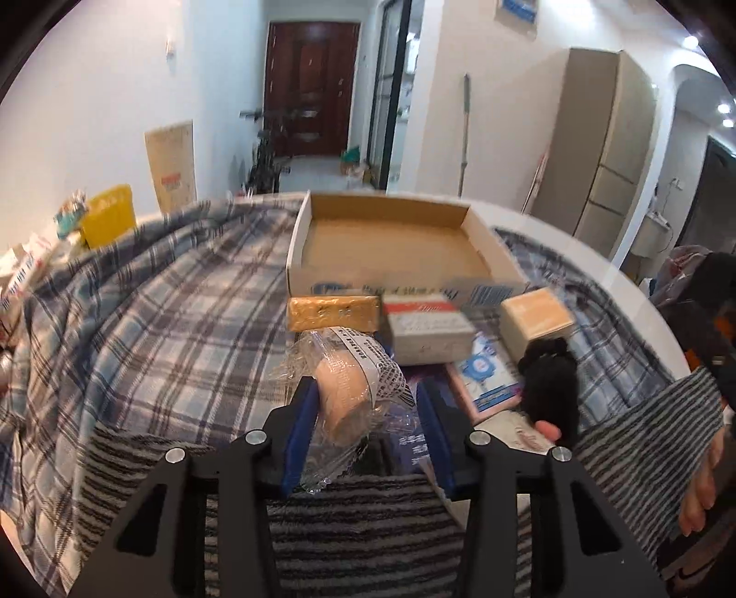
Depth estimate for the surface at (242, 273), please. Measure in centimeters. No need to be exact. 29 cm.
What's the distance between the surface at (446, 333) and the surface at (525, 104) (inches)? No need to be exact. 74 in.
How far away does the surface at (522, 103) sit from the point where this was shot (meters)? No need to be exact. 1.18 m.
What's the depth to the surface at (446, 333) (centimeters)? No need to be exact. 18 cm.
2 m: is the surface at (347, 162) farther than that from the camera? Yes.
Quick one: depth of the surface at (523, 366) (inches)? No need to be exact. 8 in.
